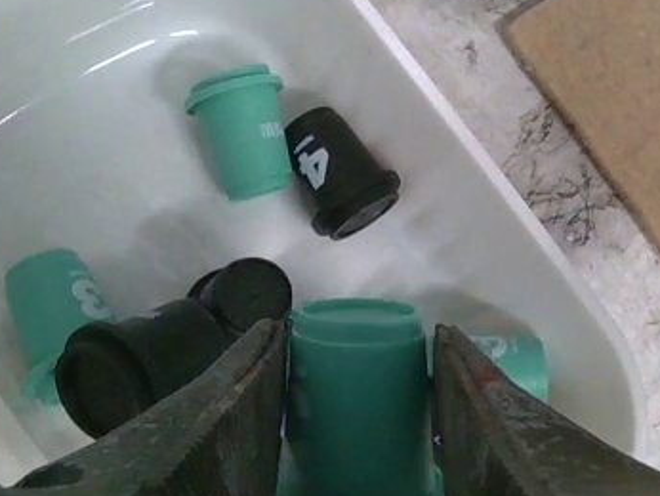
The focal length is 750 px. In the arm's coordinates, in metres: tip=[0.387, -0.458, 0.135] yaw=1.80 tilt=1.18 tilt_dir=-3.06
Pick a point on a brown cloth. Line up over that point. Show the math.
Brown cloth: pixel (620, 60)
Going straight down, the gripper lands at: (336, 338)
Error right in the image ~ 0.171 m
Error up in the image ~ 0.157 m
Image right, in the arm's axes = (cos(yaw), sin(yaw)) = (cos(1.80), sin(1.80)) = (-0.227, 0.974)
Image up, in the arm's axes = (-sin(yaw), cos(yaw)) = (-0.974, -0.227)
Move = error right * image right + error up * image up = 0.171 * (-0.227, 0.974) + 0.157 * (-0.974, -0.227) = (-0.192, 0.131) m
Target = tip + move = (0.387, -0.458) + (-0.192, 0.131) = (0.195, -0.327) m
Distance to move = sqrt((-0.192)**2 + 0.131**2) = 0.232 m
Lined up to begin with (within 0.02 m)? 0.232 >= 0.02, so no
